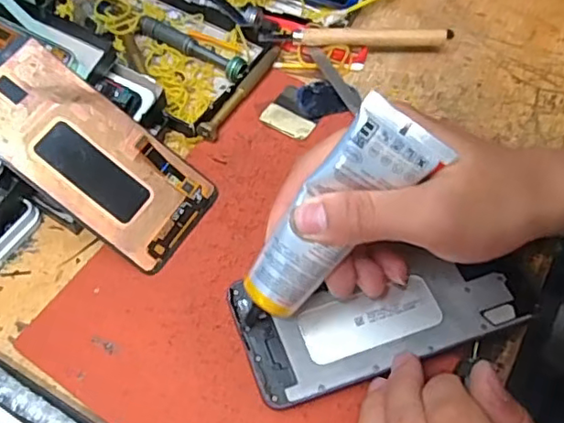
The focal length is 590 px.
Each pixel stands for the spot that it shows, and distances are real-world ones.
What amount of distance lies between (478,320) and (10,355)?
252 millimetres

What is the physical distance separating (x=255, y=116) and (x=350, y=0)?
119 mm

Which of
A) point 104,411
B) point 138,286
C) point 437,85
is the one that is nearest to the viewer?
point 104,411

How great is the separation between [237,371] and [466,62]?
27.0cm

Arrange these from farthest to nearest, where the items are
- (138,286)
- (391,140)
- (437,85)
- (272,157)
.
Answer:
(437,85), (272,157), (138,286), (391,140)

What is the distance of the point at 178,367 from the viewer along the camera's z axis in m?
0.308

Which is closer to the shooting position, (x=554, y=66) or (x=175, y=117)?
(x=175, y=117)

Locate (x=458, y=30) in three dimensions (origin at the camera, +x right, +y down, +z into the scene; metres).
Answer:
(0.127, -0.131, 0.444)

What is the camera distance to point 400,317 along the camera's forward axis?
1.039 feet

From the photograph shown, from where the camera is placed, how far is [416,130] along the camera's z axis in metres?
0.260

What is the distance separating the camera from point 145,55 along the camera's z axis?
42.6 cm

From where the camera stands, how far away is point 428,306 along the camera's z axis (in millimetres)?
319

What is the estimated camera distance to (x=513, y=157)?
0.286m

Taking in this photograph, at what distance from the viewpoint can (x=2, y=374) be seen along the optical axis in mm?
297

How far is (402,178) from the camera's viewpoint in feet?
0.868

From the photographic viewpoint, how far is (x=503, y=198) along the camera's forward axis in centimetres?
26.3

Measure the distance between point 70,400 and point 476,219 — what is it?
0.219 meters

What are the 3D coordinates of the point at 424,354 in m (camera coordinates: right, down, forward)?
(0.071, 0.072, 0.306)

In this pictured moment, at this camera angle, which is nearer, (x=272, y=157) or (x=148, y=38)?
(x=272, y=157)

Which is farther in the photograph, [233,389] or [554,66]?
[554,66]

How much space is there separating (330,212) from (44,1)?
305 mm

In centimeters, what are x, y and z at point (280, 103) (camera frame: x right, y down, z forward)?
(-0.1, -7.3, 40.2)

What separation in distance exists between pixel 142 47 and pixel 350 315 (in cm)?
25.1
